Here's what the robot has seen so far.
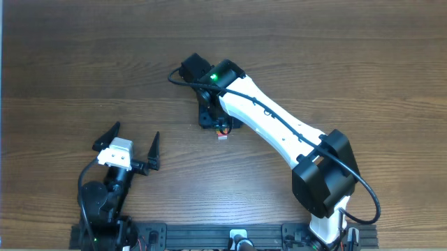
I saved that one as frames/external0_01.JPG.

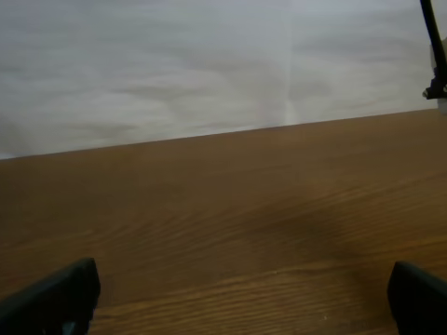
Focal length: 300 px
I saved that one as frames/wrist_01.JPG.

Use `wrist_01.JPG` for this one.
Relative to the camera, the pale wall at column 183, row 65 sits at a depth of 0.575 metres.
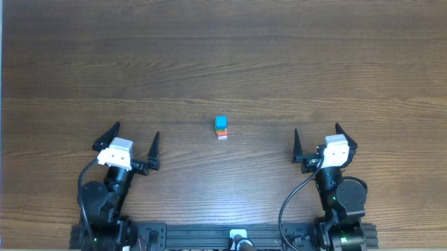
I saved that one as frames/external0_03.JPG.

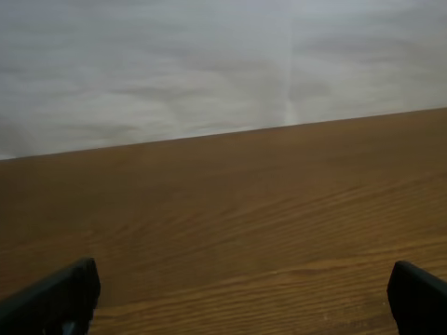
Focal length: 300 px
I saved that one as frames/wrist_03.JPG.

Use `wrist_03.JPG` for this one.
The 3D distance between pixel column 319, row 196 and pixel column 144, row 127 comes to 0.374 metres.
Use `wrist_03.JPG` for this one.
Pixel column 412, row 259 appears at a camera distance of 0.320 metres.
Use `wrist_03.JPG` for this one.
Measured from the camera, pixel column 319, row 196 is 0.431 metres away.
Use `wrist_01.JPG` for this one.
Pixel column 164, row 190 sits 0.470 metres from the camera.
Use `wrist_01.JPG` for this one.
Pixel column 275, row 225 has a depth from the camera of 0.384 metres.
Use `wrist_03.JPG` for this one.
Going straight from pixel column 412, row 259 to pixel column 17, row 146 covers 0.668 metres.
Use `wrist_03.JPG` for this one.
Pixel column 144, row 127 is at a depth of 0.619 metres.
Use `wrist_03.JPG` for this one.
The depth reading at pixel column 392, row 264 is 0.316 metres.
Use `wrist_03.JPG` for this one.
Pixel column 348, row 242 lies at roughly 0.349 metres from the camera.
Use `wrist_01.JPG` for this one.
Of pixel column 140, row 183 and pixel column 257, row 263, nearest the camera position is pixel column 257, row 263.
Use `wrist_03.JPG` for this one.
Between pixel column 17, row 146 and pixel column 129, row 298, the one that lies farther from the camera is pixel column 17, row 146.
